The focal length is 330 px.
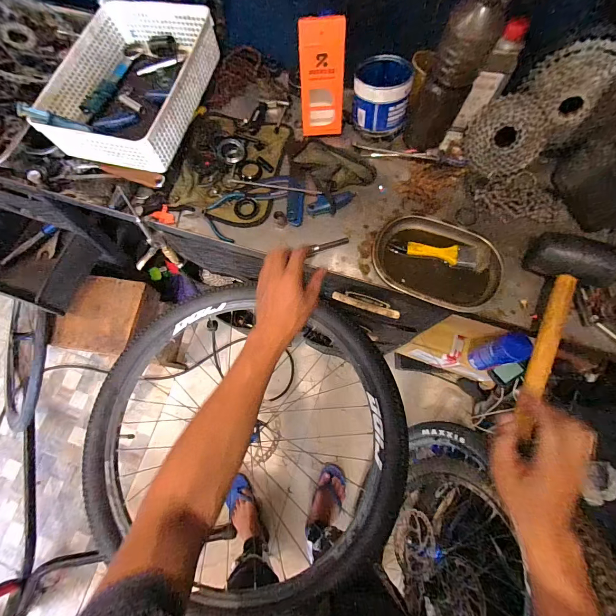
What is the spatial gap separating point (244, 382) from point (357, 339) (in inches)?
15.30

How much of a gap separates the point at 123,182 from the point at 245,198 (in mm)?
232

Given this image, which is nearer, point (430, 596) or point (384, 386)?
point (384, 386)

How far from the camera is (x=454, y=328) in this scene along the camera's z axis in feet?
3.111

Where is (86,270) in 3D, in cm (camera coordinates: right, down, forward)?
(-69.5, -11.7, 99.8)

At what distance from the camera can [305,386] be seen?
1337mm

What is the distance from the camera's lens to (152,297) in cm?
111.8

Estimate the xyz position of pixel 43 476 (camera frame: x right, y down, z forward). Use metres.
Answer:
(-1.041, 0.661, 1.252)

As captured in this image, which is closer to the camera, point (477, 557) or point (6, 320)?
point (477, 557)

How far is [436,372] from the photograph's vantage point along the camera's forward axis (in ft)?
4.409

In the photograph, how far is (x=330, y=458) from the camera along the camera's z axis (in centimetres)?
127.2

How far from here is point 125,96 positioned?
2.099 ft

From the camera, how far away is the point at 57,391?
1.336 m

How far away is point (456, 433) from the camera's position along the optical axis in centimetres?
98.1

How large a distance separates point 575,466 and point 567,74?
577mm

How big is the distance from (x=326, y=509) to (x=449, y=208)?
1.120 metres

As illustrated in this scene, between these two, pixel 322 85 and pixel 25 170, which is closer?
pixel 322 85

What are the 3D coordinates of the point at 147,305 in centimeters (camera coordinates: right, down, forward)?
(-54.6, -0.7, 108.8)

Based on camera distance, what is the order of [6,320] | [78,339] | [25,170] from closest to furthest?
[25,170] < [78,339] < [6,320]

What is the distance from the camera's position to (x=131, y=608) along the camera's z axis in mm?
222

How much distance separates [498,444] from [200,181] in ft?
2.118

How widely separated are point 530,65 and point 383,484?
0.771 meters

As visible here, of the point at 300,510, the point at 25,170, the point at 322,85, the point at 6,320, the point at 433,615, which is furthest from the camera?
the point at 6,320
